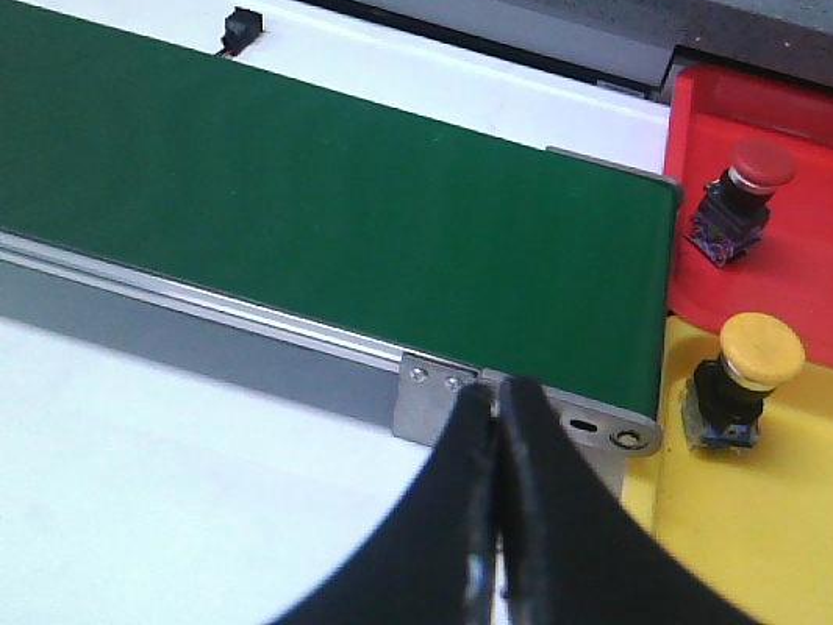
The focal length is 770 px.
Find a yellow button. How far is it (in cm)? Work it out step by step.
Position in the image: (766, 352)
Endpoints: (746, 313), (779, 384)
Span in pixels = √((779 - 746)² + (384 - 313)²) = 78 px
True span ≈ 3.6 cm
Distance = focal length × true span / span in pixels = 770 × 3.6 / 78 = 35.5 cm
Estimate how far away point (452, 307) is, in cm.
34.2
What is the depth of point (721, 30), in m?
0.530
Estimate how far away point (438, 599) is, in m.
0.063
